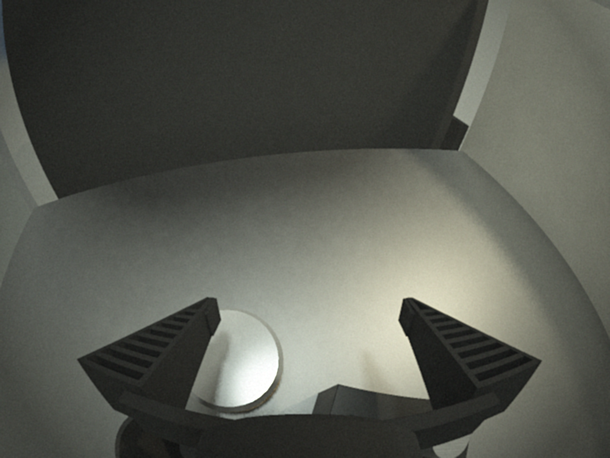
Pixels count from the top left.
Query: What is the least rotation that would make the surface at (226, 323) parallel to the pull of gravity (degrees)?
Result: 90
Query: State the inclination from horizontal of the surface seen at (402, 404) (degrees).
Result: 0
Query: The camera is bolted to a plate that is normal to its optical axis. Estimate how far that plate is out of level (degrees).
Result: 43
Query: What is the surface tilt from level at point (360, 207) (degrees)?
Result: 0
